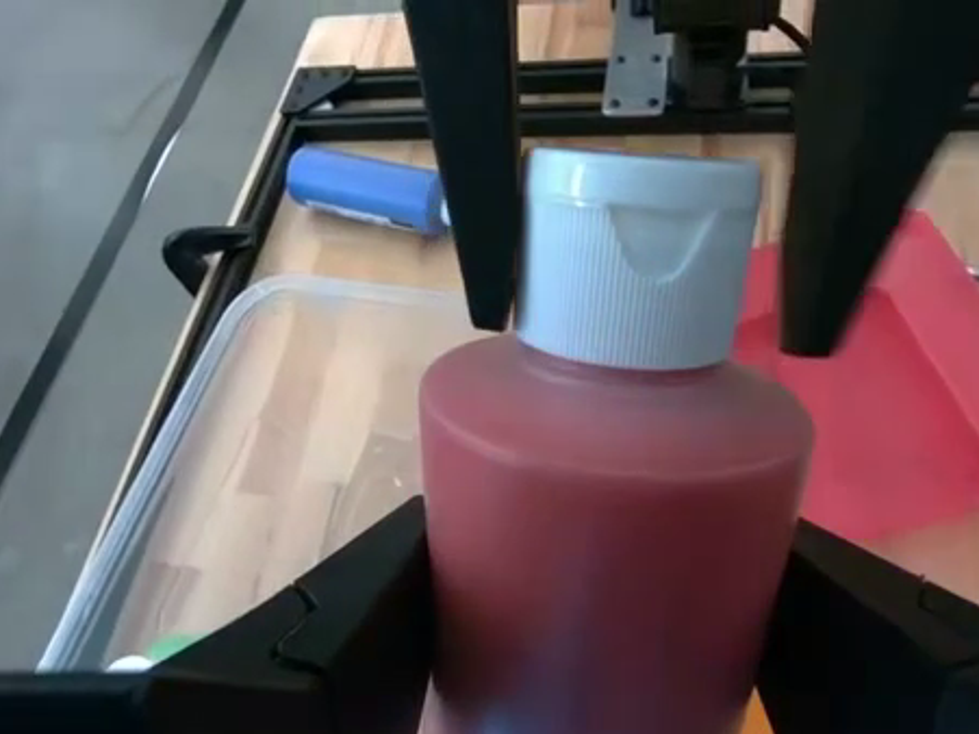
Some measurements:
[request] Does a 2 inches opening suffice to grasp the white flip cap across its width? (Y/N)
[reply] Y.
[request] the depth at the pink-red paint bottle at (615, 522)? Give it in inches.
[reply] 2.7 inches.
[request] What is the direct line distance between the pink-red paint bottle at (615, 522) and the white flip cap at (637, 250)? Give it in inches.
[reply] 1.1 inches.
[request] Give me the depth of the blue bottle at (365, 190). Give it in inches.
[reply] 21.8 inches.
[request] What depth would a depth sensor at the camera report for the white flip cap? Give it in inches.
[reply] 2.8 inches.
